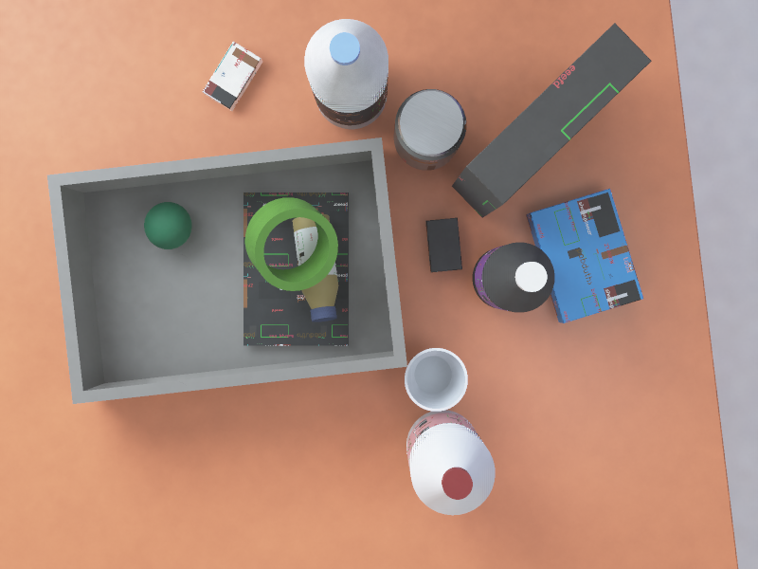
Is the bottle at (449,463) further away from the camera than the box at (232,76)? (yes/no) No.
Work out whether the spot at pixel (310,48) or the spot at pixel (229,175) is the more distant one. The spot at pixel (229,175).
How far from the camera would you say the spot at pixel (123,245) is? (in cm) Approximately 161 centimetres.
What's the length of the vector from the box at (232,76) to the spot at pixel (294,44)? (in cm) Approximately 9 centimetres.
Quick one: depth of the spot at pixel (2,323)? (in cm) Approximately 161 centimetres.
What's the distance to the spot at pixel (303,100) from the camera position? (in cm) Approximately 161 centimetres.
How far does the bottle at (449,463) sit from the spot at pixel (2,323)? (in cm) Approximately 61 centimetres.
